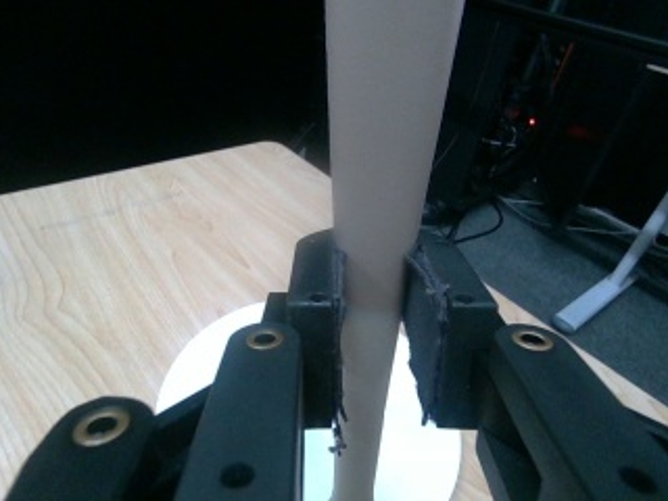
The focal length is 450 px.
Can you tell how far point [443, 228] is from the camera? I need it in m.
I'd say 1.6 m.
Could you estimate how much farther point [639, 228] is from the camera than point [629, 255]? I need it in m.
Point [639, 228] is 0.3 m farther back.
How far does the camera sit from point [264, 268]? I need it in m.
0.4 m, roughly.
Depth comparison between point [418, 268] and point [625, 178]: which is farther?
Point [625, 178], I'd say.
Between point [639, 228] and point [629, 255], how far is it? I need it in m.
~0.4 m
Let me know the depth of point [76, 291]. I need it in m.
Approximately 0.4 m.
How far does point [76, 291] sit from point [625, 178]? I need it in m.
Roughly 1.9 m.
